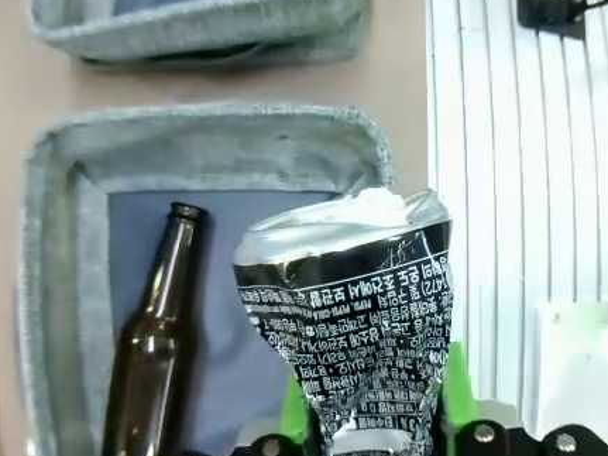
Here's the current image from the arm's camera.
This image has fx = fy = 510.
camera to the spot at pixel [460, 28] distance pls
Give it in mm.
about 497 mm
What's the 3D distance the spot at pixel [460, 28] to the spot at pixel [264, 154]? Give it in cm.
about 29.4 cm
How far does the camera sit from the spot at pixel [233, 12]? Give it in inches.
about 10.8 in
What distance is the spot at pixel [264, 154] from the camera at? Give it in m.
about 0.341 m
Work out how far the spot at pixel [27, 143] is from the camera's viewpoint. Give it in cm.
about 36.2 cm
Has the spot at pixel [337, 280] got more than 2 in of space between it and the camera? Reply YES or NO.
YES
